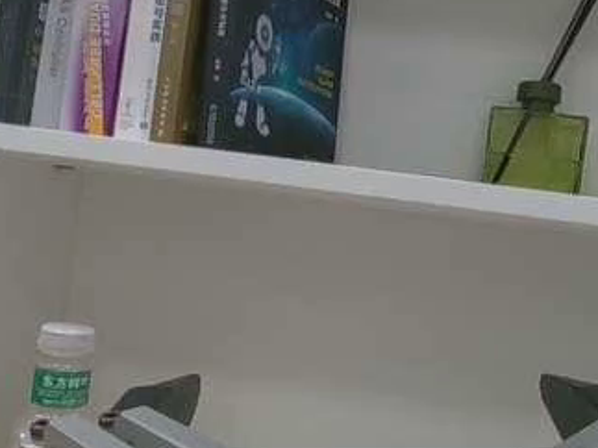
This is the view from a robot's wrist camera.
Depth reading at the surface at (13, 36)? (Unit: millimeters) Roughly is fine.

Its depth is about 565mm.

For the log: distance between the surface at (265, 245) and the surface at (141, 250)? (Unit: millimeters) Roughly is fine.

Just about 124mm.

How far is the surface at (141, 250) from where the picture was taken? (Unit: millimeters) Roughly is fine.

I'd estimate 730mm.

